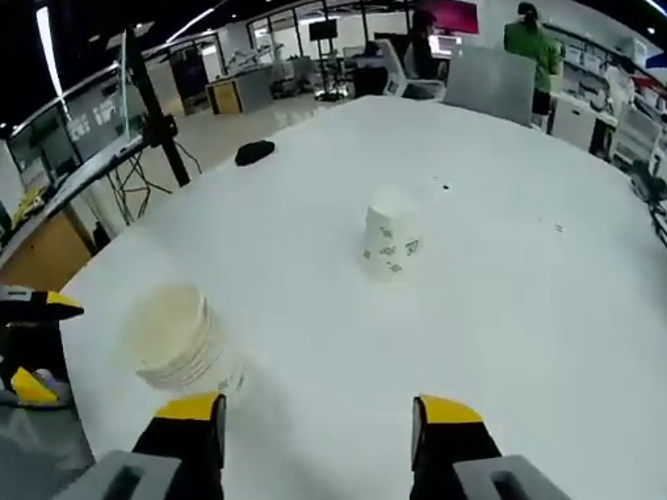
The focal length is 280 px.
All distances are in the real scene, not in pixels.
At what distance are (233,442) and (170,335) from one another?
11.6 centimetres

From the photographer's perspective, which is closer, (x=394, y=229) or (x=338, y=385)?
(x=338, y=385)

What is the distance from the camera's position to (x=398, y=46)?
5.246 ft

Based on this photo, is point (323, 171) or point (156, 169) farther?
point (156, 169)

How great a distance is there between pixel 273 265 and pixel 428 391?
0.734 feet

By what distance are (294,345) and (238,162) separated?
47.6cm

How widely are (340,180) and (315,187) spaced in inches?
1.77

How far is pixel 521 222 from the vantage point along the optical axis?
0.342 metres

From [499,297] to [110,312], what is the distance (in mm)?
505

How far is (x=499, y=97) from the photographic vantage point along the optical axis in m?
0.985

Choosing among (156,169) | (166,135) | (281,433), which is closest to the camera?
(281,433)

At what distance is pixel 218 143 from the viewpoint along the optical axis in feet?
9.920

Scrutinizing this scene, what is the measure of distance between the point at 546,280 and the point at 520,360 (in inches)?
4.84

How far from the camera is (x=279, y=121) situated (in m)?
3.298

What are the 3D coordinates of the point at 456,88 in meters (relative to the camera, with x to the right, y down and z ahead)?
(0.620, -0.808, 1.106)

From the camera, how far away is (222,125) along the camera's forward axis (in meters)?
3.740

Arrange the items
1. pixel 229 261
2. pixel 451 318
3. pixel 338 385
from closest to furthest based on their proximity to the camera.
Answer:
pixel 338 385 < pixel 451 318 < pixel 229 261

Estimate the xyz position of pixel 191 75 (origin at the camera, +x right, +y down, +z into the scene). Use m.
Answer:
(-3.006, -3.862, 4.517)

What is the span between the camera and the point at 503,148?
53.8 cm

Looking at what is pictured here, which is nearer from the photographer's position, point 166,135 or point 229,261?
point 229,261

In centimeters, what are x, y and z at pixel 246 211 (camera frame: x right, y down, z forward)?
(-14.0, -6.2, 42.7)

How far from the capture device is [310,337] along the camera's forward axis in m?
0.252

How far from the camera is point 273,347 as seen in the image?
0.808 ft
